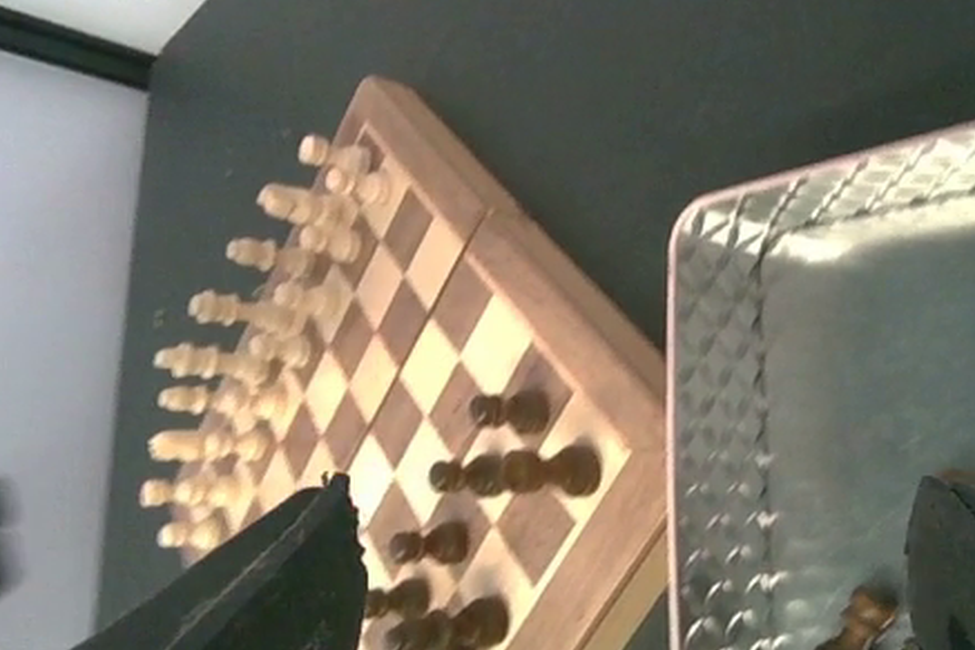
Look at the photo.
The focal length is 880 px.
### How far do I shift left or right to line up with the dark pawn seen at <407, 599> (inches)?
Left by 3.2 in

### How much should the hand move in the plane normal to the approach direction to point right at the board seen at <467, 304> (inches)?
Left by 2.5 in, down by 4.3 in

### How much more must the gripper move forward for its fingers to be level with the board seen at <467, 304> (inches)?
9.0 in

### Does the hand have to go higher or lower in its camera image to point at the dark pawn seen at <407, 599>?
Down

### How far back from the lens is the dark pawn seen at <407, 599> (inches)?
12.8 in

